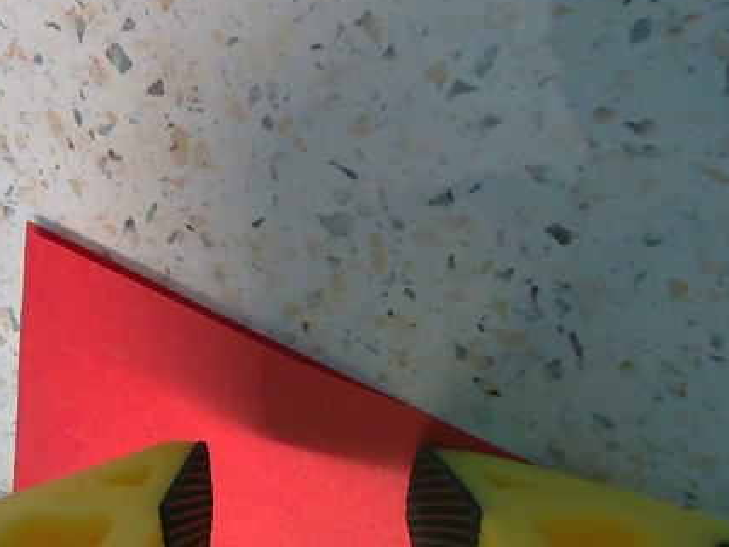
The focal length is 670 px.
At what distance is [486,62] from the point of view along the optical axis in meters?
0.074

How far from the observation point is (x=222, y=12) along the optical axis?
0.274 feet

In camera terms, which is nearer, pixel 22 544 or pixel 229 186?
pixel 22 544

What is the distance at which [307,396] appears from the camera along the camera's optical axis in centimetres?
9.8

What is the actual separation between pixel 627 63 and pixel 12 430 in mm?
126

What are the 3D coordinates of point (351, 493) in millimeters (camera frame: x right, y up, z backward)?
(-2, -32, -101)

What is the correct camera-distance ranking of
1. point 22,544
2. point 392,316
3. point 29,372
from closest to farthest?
point 22,544, point 392,316, point 29,372

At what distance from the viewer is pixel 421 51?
76mm

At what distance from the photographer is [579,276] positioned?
7.8cm

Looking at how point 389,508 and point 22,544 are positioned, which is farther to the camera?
point 389,508

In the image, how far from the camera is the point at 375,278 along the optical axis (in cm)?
8.8

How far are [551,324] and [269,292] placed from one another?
3.8 centimetres

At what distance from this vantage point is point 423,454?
9.2cm

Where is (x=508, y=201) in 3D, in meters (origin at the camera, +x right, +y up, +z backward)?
(0.017, 0.008, -0.078)

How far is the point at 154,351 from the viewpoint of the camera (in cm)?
10.6

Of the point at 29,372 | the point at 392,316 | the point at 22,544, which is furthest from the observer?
the point at 29,372

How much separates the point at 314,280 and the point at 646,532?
0.048m

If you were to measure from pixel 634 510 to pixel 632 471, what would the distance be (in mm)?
11

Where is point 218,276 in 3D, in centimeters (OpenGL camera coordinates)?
(-2.2, 0.0, -9.8)

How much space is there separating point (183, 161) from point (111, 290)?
0.027m

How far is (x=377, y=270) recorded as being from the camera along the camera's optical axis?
0.087 metres

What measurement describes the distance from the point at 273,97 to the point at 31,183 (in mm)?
49
